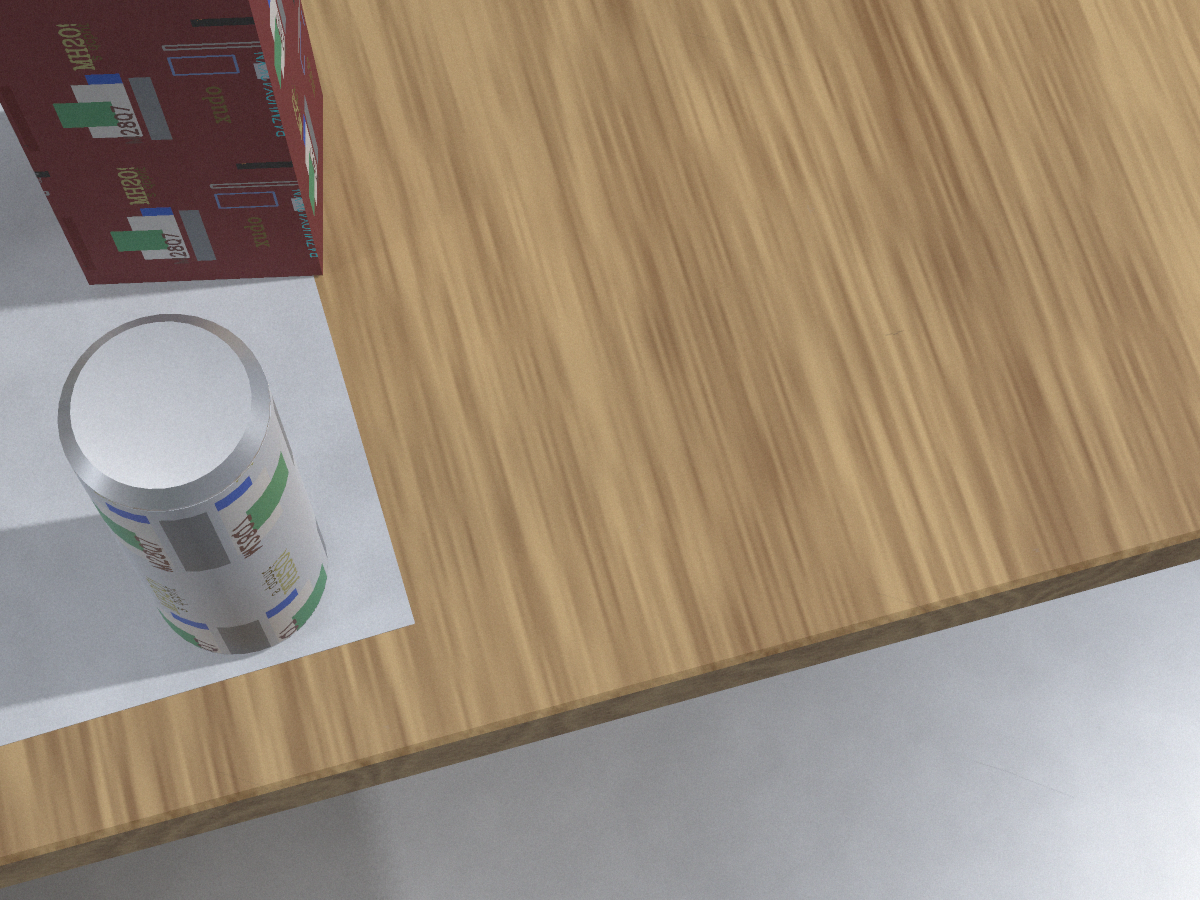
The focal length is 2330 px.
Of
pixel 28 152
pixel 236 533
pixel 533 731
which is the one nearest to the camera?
pixel 236 533

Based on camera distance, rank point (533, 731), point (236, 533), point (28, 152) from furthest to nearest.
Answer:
point (533, 731) > point (28, 152) > point (236, 533)

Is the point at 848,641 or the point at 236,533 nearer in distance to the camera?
the point at 236,533

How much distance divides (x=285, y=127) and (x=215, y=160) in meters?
0.025

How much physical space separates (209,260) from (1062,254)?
0.269 metres

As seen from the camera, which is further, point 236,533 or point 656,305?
point 656,305

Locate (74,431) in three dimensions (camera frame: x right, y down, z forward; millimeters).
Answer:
(-130, -5, 574)

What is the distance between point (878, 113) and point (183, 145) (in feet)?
0.766

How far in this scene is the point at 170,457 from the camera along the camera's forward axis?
0.572m

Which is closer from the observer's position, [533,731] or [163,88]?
[163,88]

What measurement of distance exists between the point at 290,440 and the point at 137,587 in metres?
0.065

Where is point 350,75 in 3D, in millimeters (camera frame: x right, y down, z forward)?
(-82, -123, 765)

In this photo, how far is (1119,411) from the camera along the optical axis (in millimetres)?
720

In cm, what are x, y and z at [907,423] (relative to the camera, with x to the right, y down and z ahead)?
(9.5, -0.8, 71.9)

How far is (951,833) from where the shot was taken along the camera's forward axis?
142.9 cm

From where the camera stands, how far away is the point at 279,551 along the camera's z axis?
0.633 meters

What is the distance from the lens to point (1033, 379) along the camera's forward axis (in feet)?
2.374

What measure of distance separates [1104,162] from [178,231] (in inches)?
11.64

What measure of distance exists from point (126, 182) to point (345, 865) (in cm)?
82.0

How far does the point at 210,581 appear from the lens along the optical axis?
624 millimetres

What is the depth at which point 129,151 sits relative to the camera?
0.658 m

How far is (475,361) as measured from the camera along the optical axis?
727 mm

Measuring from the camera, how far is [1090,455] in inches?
28.12
